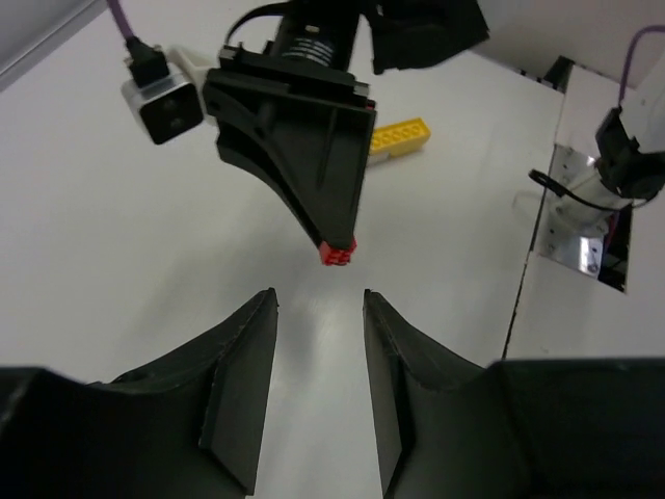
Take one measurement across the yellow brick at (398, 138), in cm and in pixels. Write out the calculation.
Physical size ≈ 4.1 cm
Edge pixels: (395, 123), (402, 153)
Size in pixels = √((402 − 395)² + (153 − 123)²) = 31 px
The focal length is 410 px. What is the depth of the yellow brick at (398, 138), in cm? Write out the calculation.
Distance from the camera = focal length × physical size ÷ size in pixels = 410 × 4.1 ÷ 31 = 54.2 cm
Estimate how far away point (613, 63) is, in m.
0.680
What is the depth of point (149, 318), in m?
0.420
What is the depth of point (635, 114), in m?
0.408
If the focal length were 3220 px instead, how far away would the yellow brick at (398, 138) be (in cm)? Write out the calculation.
Distance from the camera = focal length × physical size ÷ size in pixels = 3220 × 4.1 ÷ 31 = 425.9 cm
